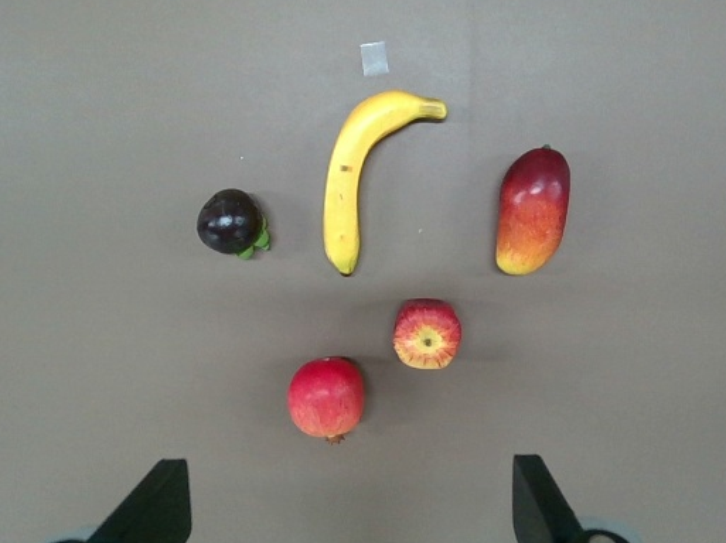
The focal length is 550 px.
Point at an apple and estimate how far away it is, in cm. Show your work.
Position in the image: (428, 325)
Opposite edges: (427, 299), (427, 368)
Span in pixels = 368 − 299 = 69 px
Physical span ≈ 6.6 cm
Distance = focal length × physical span / span in pixels = 550 × 6.6 / 69 = 52.6 cm
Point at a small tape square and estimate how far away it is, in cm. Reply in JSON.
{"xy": [374, 54], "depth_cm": 52.6}
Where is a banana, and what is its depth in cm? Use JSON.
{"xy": [387, 111], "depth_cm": 50.6}
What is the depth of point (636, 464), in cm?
59.1
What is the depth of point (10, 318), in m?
0.593
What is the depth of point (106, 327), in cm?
59.0
